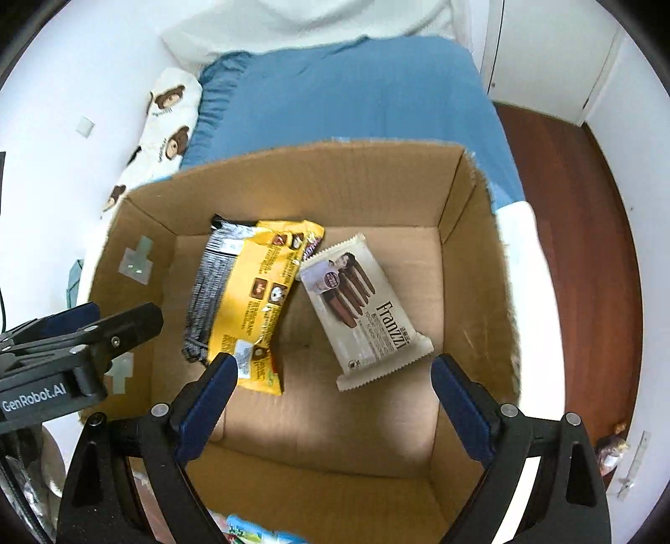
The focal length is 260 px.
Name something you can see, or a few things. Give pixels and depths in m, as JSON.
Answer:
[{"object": "box", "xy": [473, 268], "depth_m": 0.158}, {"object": "yellow pack", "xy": [251, 301], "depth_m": 0.211}, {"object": "cookie pack", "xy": [364, 310], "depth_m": 0.197}]

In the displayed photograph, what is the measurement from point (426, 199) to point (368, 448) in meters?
0.22

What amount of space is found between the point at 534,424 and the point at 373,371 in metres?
0.14

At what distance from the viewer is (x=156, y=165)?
810 millimetres

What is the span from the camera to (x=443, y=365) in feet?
0.32

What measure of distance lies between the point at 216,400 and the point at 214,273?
166mm

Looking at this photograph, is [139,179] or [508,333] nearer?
[508,333]

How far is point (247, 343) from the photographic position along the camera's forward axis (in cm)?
20.3

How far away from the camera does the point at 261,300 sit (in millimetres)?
210

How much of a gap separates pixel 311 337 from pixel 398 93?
843 mm

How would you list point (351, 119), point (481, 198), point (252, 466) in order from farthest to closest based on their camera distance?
1. point (351, 119)
2. point (252, 466)
3. point (481, 198)

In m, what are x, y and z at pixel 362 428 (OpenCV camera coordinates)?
(0.025, 0.125, 0.196)

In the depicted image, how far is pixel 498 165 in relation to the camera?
552 mm

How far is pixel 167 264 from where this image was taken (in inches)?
10.98

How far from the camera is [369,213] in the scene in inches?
8.93

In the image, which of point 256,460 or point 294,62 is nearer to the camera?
point 256,460

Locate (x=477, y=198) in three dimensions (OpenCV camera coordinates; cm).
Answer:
(9.4, -5.5, 14.5)

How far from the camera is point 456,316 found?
185 millimetres
